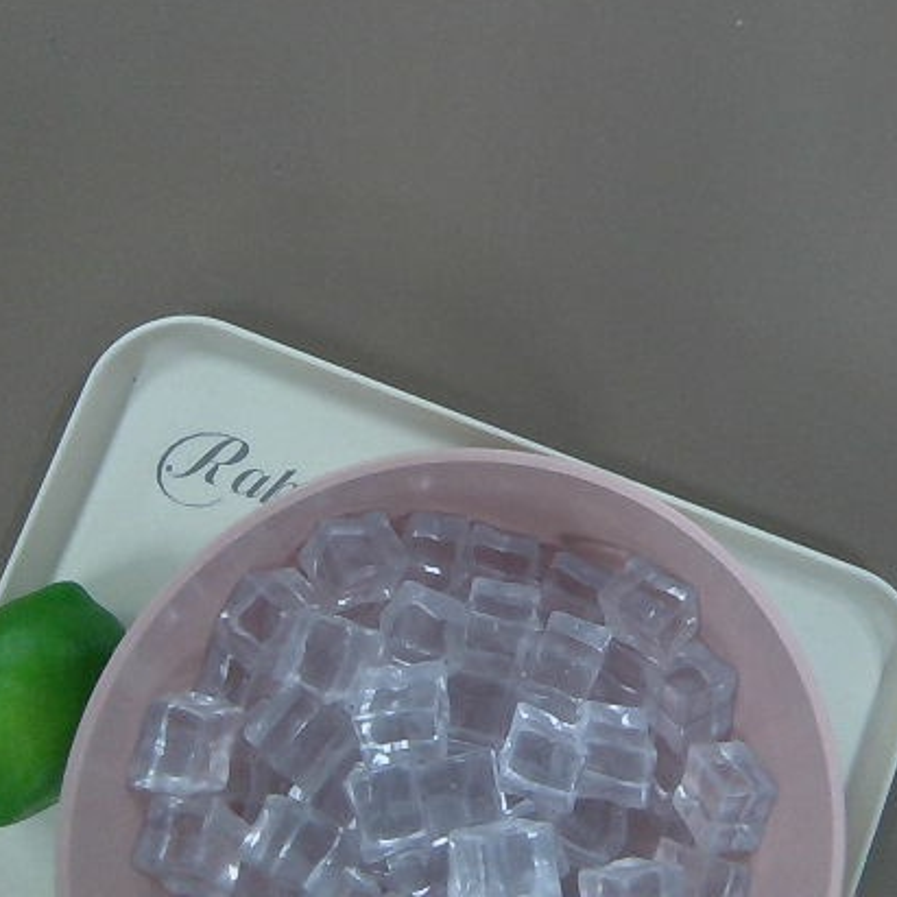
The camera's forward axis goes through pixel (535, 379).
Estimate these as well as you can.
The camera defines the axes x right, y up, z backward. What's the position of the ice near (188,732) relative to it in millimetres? [-96, -98, -281]
